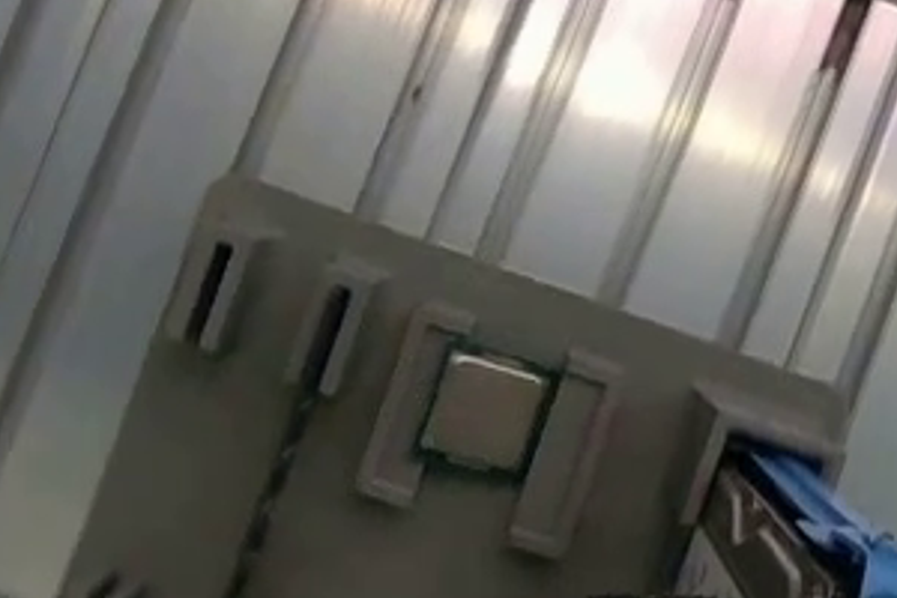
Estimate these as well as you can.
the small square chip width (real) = 3.1 cm.
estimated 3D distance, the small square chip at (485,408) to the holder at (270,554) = 8.0 cm.
